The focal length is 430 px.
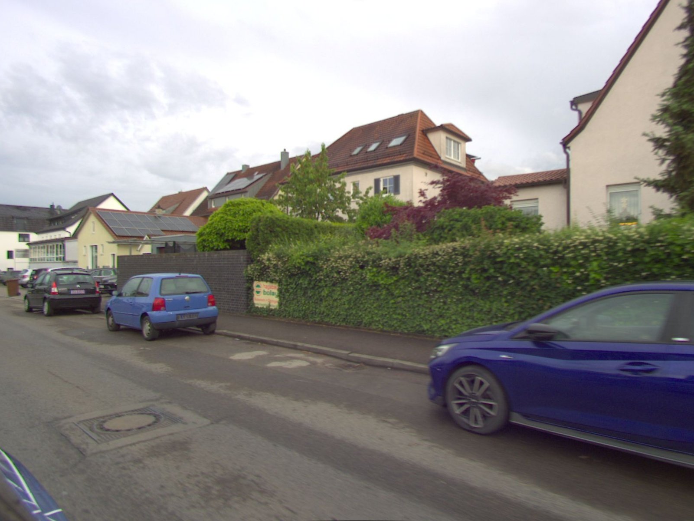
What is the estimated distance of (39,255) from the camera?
180 feet

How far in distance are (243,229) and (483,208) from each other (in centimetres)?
920

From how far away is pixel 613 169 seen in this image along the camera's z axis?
13525mm

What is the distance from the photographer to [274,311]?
39.8ft

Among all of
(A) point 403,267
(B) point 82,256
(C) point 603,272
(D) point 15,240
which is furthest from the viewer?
(D) point 15,240

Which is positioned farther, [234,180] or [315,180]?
[234,180]

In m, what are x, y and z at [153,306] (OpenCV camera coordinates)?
(-4.18, 0.98, 9.51)

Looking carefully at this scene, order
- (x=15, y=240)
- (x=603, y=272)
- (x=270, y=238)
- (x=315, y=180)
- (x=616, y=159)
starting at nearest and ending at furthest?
(x=603, y=272) < (x=270, y=238) < (x=616, y=159) < (x=315, y=180) < (x=15, y=240)

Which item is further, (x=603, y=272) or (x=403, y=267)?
(x=403, y=267)

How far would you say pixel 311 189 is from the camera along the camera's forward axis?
2178 centimetres

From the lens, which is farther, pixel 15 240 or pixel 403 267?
pixel 15 240

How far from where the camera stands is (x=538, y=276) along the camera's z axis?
7096mm

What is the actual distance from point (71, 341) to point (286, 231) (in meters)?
5.89

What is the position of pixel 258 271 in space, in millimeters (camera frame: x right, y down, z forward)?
(-2569, 317, 12755)

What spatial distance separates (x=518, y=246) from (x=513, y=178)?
1152 cm

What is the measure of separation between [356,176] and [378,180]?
1989 millimetres

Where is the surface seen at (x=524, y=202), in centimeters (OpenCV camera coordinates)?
(661, -210, 1592)

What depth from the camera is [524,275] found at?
287 inches

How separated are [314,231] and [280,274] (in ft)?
7.82

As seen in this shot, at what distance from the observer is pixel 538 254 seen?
278 inches

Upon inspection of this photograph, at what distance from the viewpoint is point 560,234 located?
714 centimetres

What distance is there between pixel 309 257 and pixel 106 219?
107ft

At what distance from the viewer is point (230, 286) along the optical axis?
44.6 ft
